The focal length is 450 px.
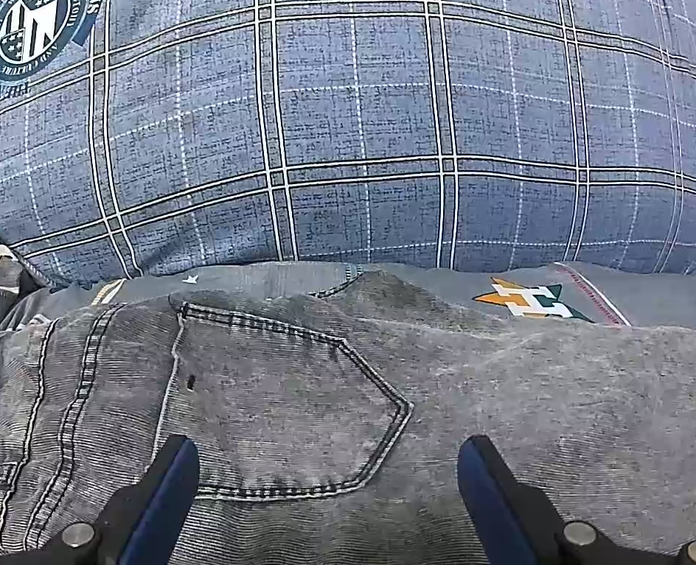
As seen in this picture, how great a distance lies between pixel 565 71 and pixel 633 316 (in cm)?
26.2

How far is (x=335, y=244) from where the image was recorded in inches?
17.23

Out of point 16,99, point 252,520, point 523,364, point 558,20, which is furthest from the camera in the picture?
point 558,20

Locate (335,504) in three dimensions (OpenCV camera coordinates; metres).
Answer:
(-0.005, 0.098, 0.183)

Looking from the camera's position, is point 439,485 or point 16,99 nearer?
point 439,485

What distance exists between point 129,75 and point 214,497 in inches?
14.40

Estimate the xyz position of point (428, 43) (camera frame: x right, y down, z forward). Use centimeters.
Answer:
(7.8, -22.9, 38.6)

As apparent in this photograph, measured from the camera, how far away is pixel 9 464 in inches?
6.55

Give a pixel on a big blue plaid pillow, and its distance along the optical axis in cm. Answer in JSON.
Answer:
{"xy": [320, 70], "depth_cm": 37.8}

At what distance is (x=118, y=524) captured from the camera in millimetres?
71

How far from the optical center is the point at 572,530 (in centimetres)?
6.9

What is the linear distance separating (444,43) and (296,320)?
1.012 ft

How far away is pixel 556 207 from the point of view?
1.458 ft

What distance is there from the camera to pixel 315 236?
0.430m

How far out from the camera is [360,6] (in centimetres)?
36.9

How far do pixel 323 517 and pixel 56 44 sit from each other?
0.460 meters

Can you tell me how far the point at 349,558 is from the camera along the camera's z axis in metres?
0.157

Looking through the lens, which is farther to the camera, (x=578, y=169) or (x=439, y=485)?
(x=578, y=169)
